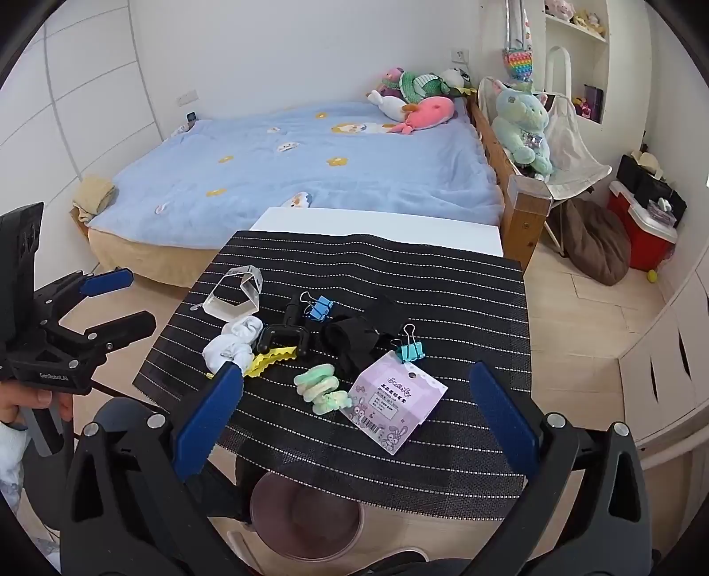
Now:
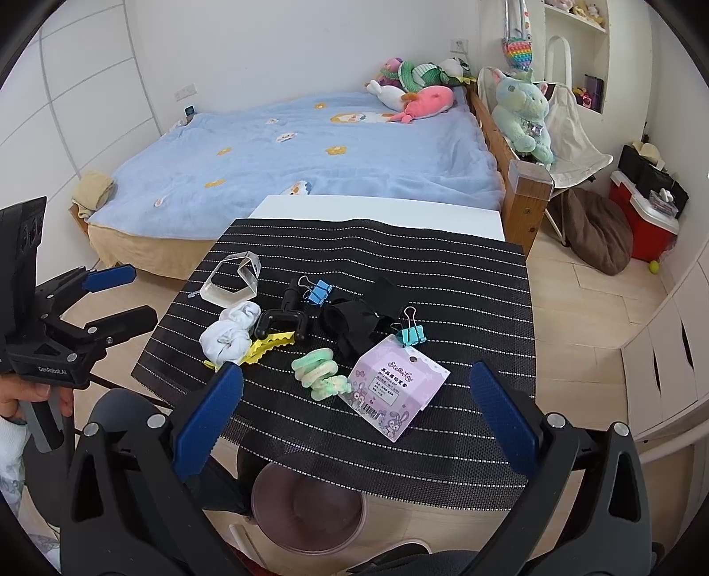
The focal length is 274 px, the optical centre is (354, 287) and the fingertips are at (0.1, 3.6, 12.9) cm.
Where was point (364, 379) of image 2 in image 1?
[365, 394]
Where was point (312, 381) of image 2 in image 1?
[314, 396]
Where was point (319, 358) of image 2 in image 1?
[321, 374]
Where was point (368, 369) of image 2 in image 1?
[368, 385]
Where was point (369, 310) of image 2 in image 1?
[369, 328]
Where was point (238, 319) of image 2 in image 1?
[240, 333]
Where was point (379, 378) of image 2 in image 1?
[378, 393]
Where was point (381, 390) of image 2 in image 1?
[381, 405]
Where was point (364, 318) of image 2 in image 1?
[364, 335]
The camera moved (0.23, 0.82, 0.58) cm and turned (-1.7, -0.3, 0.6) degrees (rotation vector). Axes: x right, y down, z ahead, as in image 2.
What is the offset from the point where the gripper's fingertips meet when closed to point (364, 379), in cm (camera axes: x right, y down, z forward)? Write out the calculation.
In image 1: (365, 394)
Lens distortion: small
With the camera's turn undone = (365, 394) rotated by (1.7, 0.3, -0.6) degrees = (367, 385)
Parallax in y = 385 - 379 = 6 px, too small to triangulate
Depth by eye ≈ 20.7 cm
Right of the camera ≈ 0.8 cm
Down from the camera ≈ 7.2 cm
Offset = (right, down, depth) - fingertips = (0.8, 7.2, 20.7) - (0.1, 3.6, 12.9) = (0.7, 3.6, 7.8) cm
Between the fingers? no
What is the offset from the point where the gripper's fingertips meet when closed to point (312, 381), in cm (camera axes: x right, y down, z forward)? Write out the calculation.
In image 1: (314, 396)
Lens distortion: small
With the camera's turn undone = (314, 396) rotated by (1.7, 0.3, -0.6) degrees = (317, 387)
Parallax in y = 387 - 381 = 6 px, too small to triangulate
Depth by eye ≈ 19.8 cm
Right of the camera ≈ -3.2 cm
Down from the camera ≈ 7.1 cm
Offset = (right, down, depth) - fingertips = (-3.2, 7.1, 19.8) - (0.1, 3.6, 12.9) = (-3.3, 3.5, 6.9) cm
Between the fingers? no
